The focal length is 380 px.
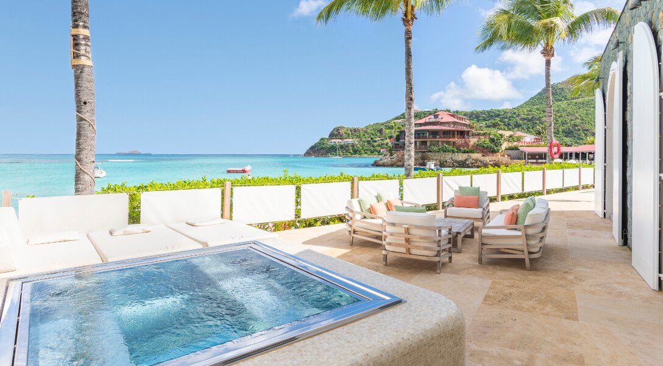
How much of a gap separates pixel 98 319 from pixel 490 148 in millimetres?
50471

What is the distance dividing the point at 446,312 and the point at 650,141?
3.66 metres

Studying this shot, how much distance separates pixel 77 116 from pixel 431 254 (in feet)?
18.2

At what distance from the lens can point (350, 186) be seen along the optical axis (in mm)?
8641

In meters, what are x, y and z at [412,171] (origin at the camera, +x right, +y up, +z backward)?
(2.21, 0.31, -10.55)

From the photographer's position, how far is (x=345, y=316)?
2350mm

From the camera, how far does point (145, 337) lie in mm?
2379

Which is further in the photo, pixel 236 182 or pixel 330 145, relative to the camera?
pixel 330 145

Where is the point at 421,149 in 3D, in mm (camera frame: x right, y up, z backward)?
(12843, 4713, -54625)

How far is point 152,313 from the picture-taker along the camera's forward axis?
276cm

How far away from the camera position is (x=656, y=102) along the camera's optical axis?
4.18 metres

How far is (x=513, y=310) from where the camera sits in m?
3.72

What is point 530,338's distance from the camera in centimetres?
315

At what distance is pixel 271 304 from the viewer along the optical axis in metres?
2.84

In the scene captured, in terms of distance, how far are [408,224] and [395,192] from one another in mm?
4444

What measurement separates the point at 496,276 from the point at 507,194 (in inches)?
341

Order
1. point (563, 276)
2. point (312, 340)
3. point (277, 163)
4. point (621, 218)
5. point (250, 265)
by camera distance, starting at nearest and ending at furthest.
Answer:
point (312, 340) → point (250, 265) → point (563, 276) → point (621, 218) → point (277, 163)

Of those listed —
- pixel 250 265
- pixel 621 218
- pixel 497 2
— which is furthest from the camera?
pixel 497 2

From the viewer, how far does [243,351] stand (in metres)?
1.96

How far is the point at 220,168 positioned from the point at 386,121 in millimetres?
34937

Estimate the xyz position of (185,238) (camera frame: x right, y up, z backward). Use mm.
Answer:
(-1877, -709, -4949)

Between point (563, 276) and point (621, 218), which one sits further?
point (621, 218)

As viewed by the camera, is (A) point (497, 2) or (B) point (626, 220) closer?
(B) point (626, 220)
